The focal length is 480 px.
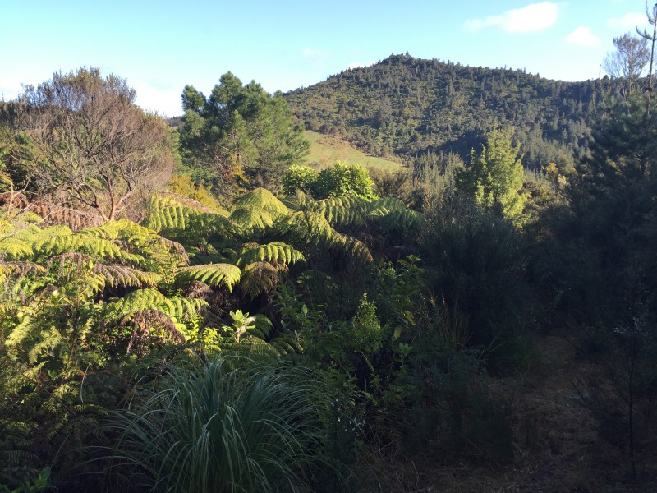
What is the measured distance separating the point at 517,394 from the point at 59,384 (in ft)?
10.7

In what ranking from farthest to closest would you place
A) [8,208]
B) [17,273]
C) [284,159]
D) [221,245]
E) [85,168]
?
[284,159]
[85,168]
[8,208]
[221,245]
[17,273]

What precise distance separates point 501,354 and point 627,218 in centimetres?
417

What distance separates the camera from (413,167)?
46.0 m

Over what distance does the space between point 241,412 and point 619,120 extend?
17463 millimetres

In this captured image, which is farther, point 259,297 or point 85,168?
point 85,168

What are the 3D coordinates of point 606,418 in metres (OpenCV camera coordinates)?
(1.70, 1.05, 2.95)

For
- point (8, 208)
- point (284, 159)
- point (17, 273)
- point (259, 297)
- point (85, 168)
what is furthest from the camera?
point (284, 159)

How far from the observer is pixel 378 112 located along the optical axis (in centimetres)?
7956

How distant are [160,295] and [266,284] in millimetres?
1170

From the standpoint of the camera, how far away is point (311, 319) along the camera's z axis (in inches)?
154

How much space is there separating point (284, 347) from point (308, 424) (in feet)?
3.47

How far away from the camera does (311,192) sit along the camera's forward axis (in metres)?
13.2

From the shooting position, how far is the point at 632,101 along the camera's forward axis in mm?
16109

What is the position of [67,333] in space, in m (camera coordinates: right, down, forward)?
(-1.63, 0.54, 3.03)

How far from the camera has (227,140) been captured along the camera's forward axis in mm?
33938

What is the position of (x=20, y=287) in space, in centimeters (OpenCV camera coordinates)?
(-232, 31, 365)

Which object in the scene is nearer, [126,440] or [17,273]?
[126,440]

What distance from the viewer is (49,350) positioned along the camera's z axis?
2744 millimetres

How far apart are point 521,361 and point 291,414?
105 inches

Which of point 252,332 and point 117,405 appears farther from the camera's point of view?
point 252,332

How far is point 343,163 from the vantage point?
14.1 m

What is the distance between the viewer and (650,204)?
7230 millimetres
